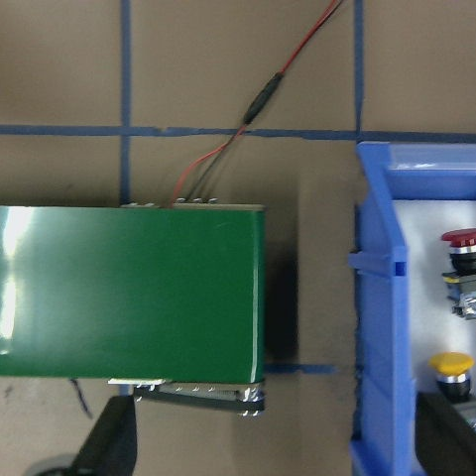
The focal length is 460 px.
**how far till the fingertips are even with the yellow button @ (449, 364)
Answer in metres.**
About 0.254 metres.

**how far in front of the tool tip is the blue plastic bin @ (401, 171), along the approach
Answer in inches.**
About 9.7 inches.

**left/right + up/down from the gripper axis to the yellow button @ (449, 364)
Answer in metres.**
0.180 metres to the right and 0.082 metres down.

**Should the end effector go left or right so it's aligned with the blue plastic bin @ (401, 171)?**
Right.

